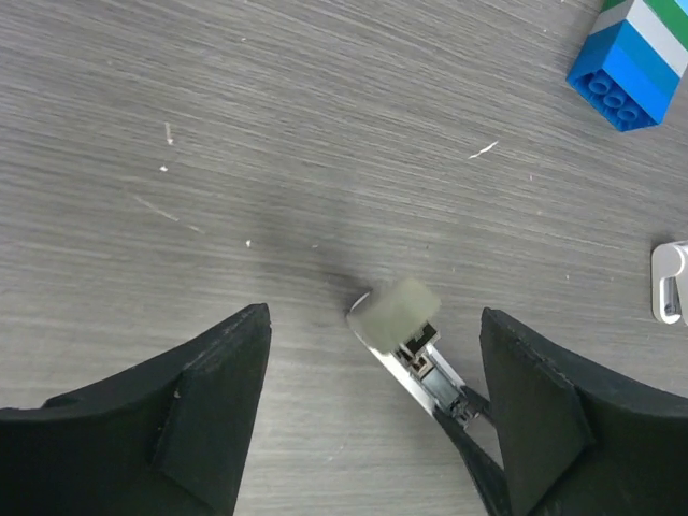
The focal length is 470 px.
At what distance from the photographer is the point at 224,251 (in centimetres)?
25.3

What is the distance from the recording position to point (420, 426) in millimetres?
297

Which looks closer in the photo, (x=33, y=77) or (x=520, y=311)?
(x=33, y=77)

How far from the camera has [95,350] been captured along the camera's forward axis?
23.8 cm

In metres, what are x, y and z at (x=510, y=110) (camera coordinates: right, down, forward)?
(0.111, -0.098, 0.300)

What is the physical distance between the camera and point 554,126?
312mm

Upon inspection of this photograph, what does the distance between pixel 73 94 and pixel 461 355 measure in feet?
0.85

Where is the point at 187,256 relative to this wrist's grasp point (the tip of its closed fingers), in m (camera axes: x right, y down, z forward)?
(-0.090, -0.020, 0.099)

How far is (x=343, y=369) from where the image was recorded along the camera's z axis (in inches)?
10.96

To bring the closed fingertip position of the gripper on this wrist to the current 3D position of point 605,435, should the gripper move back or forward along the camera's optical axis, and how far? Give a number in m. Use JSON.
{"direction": "back", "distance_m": 0.080}

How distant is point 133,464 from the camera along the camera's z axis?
75mm

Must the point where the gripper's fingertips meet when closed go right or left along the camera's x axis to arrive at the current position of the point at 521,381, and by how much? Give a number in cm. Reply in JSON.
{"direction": "right", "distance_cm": 3.4}

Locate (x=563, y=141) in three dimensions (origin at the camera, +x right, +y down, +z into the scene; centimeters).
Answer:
(15.5, -8.2, 31.5)

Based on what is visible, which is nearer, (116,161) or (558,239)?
(116,161)

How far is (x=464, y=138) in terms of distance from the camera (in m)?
0.29

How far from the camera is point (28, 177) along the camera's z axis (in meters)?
0.23

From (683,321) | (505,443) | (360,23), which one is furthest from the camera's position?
(683,321)

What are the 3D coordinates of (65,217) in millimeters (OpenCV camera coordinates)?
(-132, -19, 230)

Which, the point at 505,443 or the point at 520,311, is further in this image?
the point at 520,311

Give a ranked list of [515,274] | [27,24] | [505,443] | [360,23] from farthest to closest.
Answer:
[515,274]
[360,23]
[27,24]
[505,443]

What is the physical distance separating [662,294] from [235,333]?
1.170ft

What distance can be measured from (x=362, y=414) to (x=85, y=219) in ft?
0.61

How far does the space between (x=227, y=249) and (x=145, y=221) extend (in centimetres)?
4.2

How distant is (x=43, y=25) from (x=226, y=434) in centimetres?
21.2

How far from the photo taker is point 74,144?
0.752 feet

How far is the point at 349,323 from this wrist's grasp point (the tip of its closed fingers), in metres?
0.12

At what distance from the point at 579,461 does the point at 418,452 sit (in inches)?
9.38
